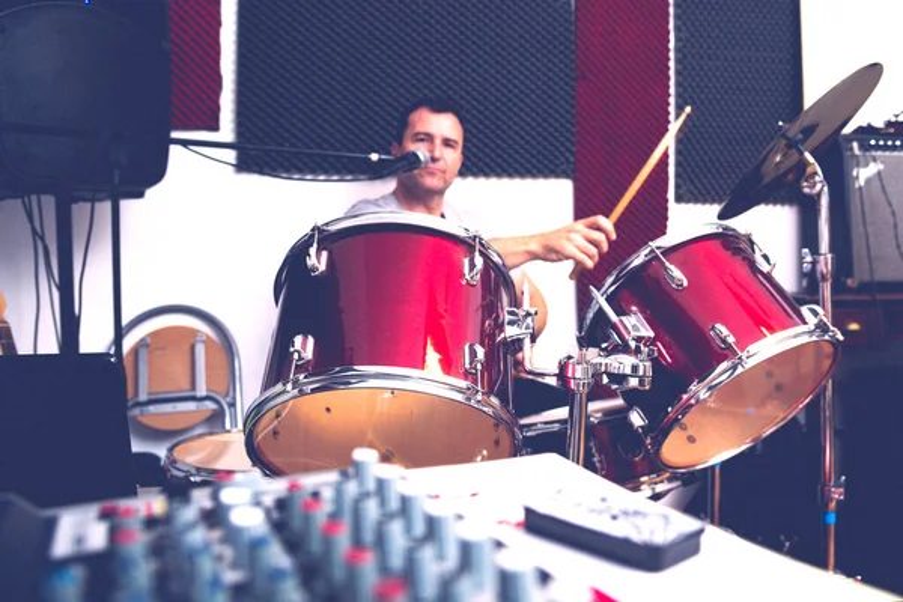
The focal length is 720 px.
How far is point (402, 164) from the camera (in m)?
1.648
